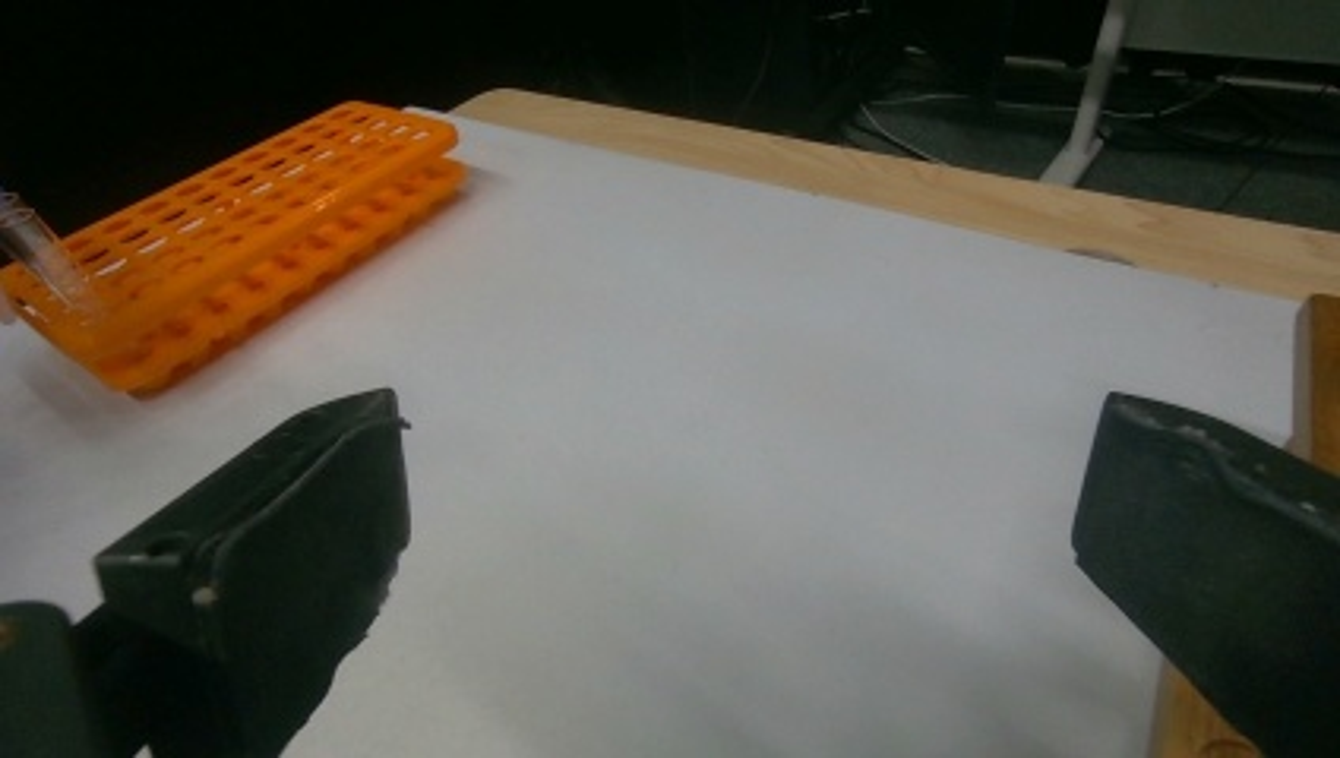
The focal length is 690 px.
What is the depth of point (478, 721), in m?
0.21
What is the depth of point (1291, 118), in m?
1.52
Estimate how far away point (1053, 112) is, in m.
1.70
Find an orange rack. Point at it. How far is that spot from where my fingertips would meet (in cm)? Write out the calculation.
Where the fingertips would meet: at (723, 418), depth ~ 11.2 cm
Orange rack: at (210, 257), depth ~ 35.7 cm
Forward = object depth - fingertip depth = 35.7 - 11.2 = 24.5 cm
Right of the fingertips ~ -24.9 cm
Down from the fingertips ~ -7.0 cm
Straight-line distance = sqrt(forward**2 + right**2 + down**2) = sqrt(24.5**2 + (-24.9)**2 + (-7.0)**2) = 35.6 cm
